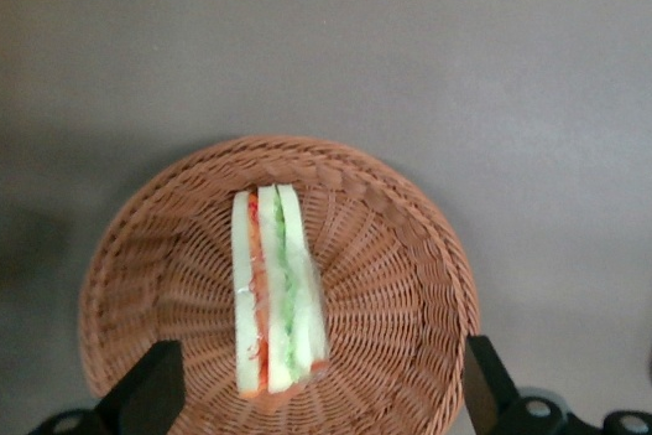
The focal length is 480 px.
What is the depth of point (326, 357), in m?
0.31
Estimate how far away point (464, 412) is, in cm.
43.0
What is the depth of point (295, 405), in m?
0.40
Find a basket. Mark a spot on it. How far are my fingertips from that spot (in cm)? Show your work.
Where the fingertips would meet: pixel (354, 340), depth: about 16.3 cm
Basket: pixel (396, 278), depth: about 39.6 cm
Forward = object depth - fingertip depth = 39.6 - 16.3 = 23.3 cm
Right of the fingertips: about 1.7 cm
Down from the fingertips: about 2.3 cm
Distance = sqrt(forward^2 + right^2 + down^2) = sqrt(23.3^2 + 1.7^2 + 2.3^2) = 23.5 cm
